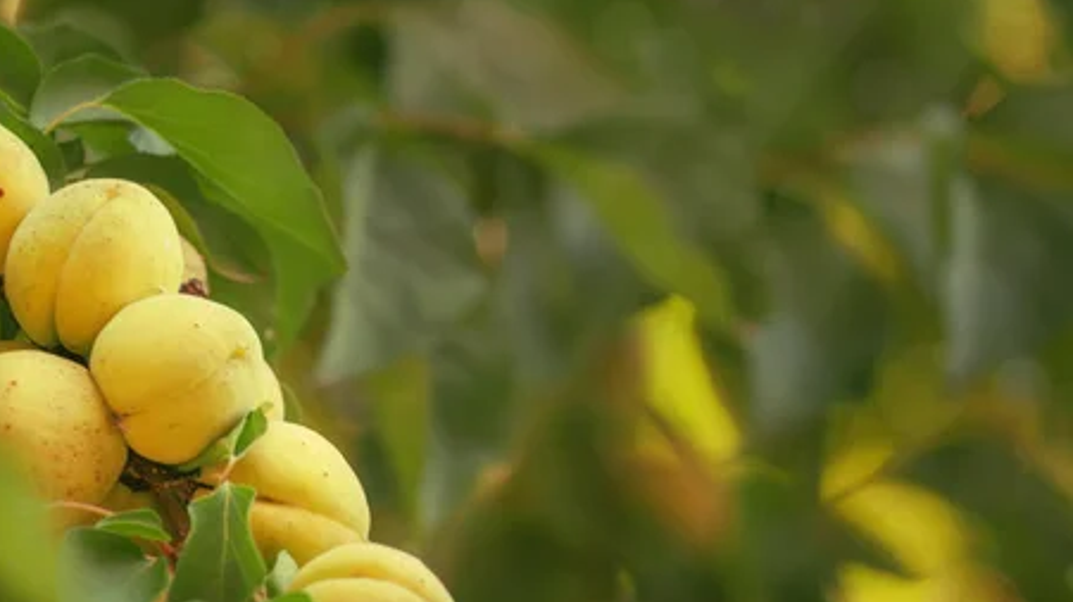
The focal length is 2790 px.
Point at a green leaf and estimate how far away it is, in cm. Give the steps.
Location: (243, 179)
Edges: (153, 79), (331, 279)
Size in the image = √((331 - 153)² + (279 - 79)²) = 268 px
Physical size ≈ 6.7 cm
Depth = focal length · physical size / size in the image = 2790 · 6.7 / 268 = 69.8 cm
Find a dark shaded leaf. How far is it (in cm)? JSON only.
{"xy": [220, 553], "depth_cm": 59.1}
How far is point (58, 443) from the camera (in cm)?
59.8
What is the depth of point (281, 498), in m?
0.620
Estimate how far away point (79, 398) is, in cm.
60.8
